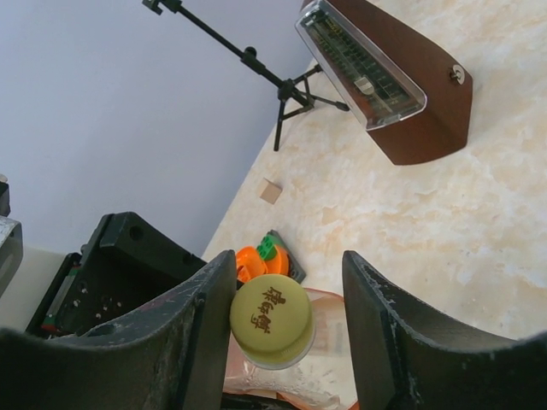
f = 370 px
> With y growing downward, would a filter keeping objects whose y is smaller than the y of the metronome located at <404, 85> keep the yellow cap located at <271, 311>? Answer in JSON.
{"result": "no"}
> With respect to the metronome located at <404, 85>, does a rightward slide of the gripper in the camera image move it away from it or toward it? Answer in JSON.
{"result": "toward it"}
> If the image were rotated by four quarter turns, would the metronome located at <404, 85> sit on the right or left? Answer in JSON.
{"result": "right"}
> Moving straight at a fixed speed, which of the metronome located at <404, 85> or the yellow cap located at <271, 311> would take the camera fewer seconds to touch? Answer in JSON.
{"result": "the yellow cap"}
